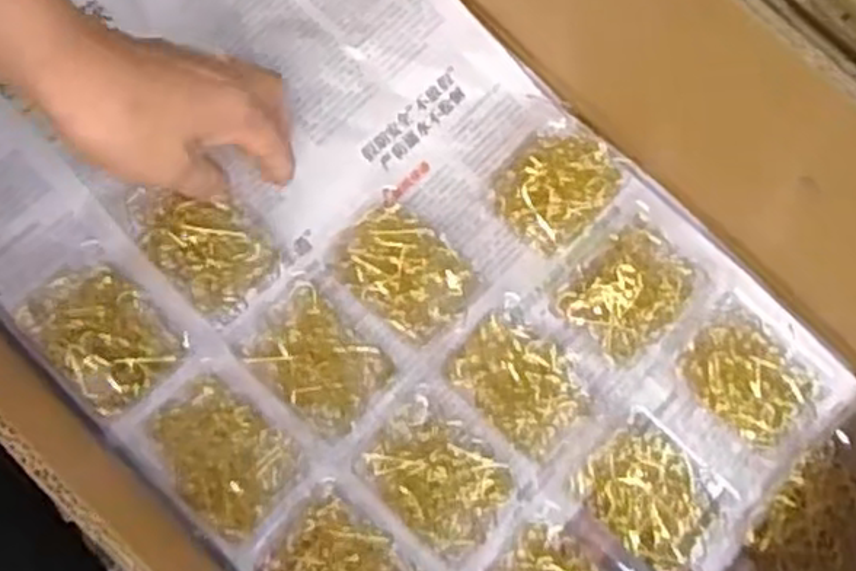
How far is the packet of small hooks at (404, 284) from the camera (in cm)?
50.5
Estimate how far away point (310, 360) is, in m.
0.49
